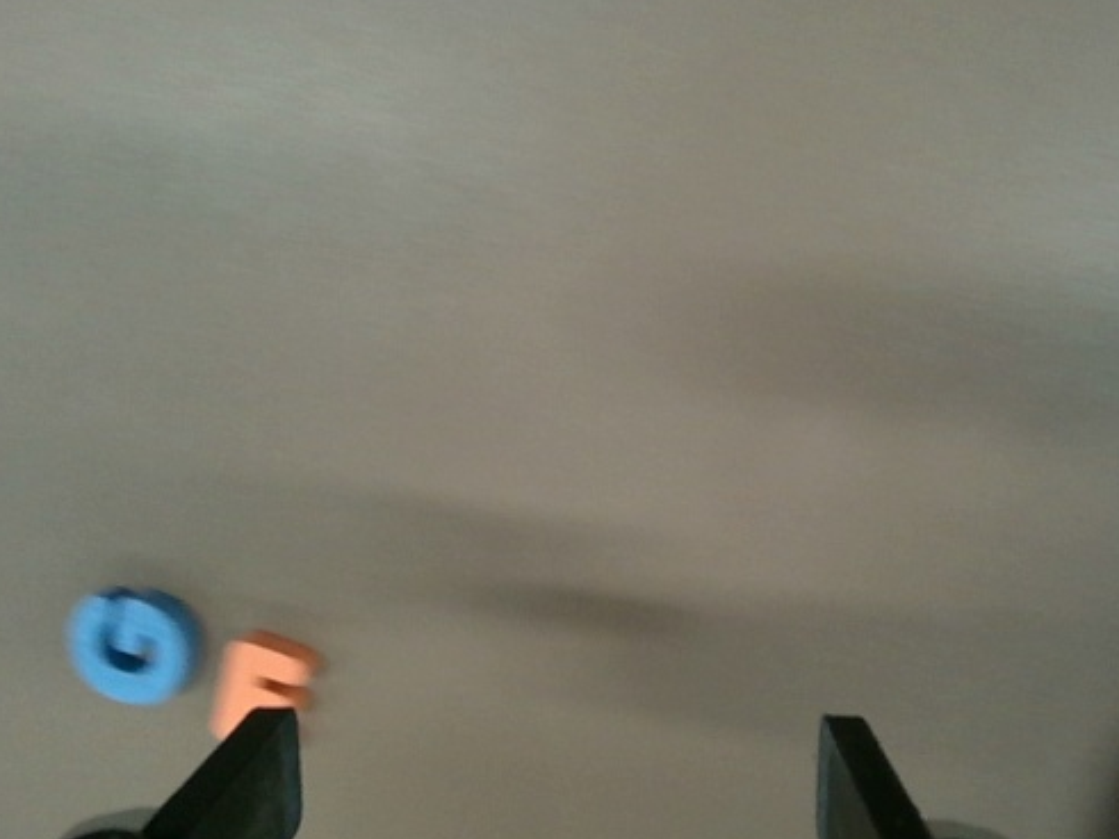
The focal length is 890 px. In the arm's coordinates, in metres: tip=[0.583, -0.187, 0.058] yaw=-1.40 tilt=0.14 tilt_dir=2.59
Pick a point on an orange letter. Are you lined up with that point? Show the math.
Orange letter: pixel (267, 669)
Spot straight below the gripper: (598, 615)
Gap right in the image ≈ -0.090 m
Gap up in the image ≈ -0.016 m
Image right, in the arm's axes = (cos(yaw), sin(yaw)) = (cos(-1.40), sin(-1.40)) = (0.170, -0.985)
Image up, in the arm's axes = (-sin(yaw), cos(yaw)) = (0.985, 0.170)
Move = gap right × image right + gap up × image up = -0.090 × (0.170, -0.985) + (-0.016) × (0.985, 0.170) = (-0.031, 0.086) m
Goal = tip + move = (0.583, -0.187) + (-0.031, 0.086) = (0.552, -0.101) m
Distance to move = √((-0.031)² + 0.086²) = 0.091 m
Lined up (within 0.02 m)? 0.091 ≥ 0.02, so no
